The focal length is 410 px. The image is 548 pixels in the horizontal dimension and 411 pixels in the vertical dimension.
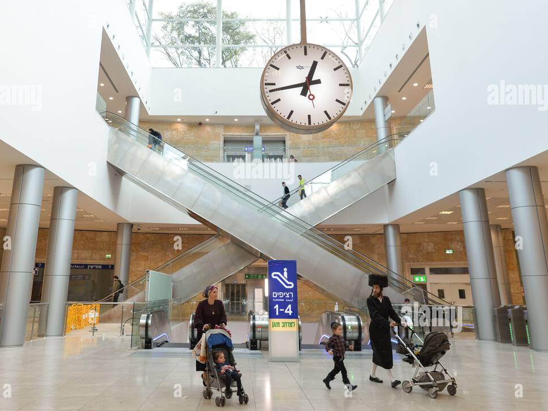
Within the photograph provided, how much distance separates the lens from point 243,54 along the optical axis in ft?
99.3

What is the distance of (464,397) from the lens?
6.26 meters

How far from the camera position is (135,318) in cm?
1185

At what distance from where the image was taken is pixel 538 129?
11017 millimetres

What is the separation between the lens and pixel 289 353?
9557 mm

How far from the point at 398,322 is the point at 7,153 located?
37.5ft

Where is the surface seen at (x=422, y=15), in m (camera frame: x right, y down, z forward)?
(6.49, -8.33, 17.76)

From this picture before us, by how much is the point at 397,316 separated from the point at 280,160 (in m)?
18.7

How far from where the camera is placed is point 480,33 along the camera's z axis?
44.4 feet

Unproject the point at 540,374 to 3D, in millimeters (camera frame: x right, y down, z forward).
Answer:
(5231, 3316, 8218)

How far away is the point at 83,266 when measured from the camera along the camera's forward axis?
26.9 metres

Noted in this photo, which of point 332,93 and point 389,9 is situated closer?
point 332,93

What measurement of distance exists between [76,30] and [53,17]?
2030 mm

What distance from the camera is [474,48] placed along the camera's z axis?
45.3ft

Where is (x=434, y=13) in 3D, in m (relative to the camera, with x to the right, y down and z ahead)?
(6.60, -7.91, 16.73)

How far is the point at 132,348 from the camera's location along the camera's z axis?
38.0 feet

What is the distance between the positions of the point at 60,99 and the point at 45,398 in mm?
10726

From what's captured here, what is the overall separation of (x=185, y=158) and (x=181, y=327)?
24.4 ft

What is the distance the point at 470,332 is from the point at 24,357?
51.0 ft

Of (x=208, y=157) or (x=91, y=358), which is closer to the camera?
(x=91, y=358)

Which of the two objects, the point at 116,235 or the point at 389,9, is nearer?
the point at 389,9

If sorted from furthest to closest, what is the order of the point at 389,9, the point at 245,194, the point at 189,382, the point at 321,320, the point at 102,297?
the point at 102,297 → the point at 389,9 → the point at 245,194 → the point at 321,320 → the point at 189,382

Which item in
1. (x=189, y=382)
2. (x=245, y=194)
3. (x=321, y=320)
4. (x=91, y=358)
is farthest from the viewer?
(x=245, y=194)
